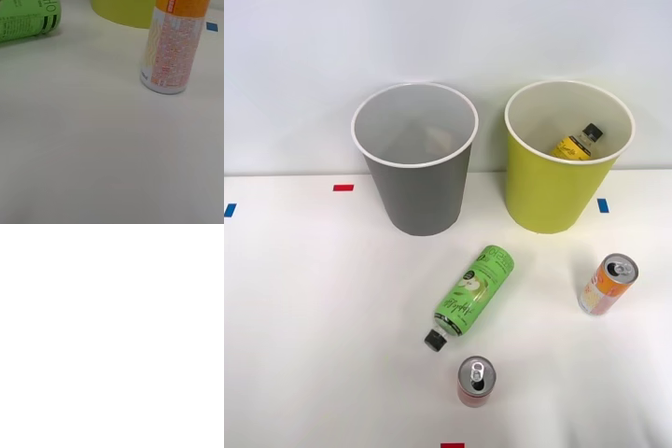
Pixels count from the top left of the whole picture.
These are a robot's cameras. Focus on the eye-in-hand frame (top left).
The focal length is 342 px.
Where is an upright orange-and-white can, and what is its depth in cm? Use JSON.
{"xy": [178, 25], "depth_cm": 32.1}
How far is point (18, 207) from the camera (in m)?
0.218
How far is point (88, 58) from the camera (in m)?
0.407
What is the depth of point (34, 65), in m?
0.376
